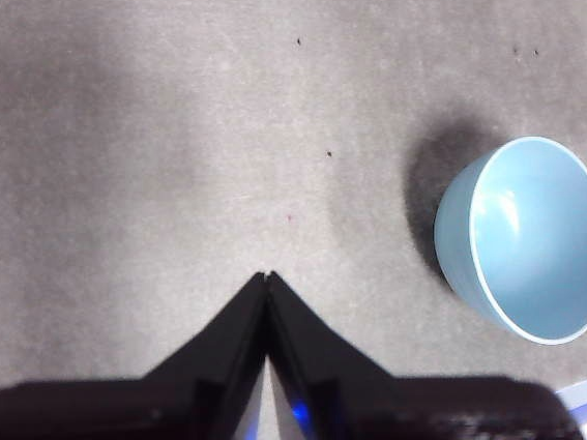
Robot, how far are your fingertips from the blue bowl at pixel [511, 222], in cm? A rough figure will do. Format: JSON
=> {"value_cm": 27}
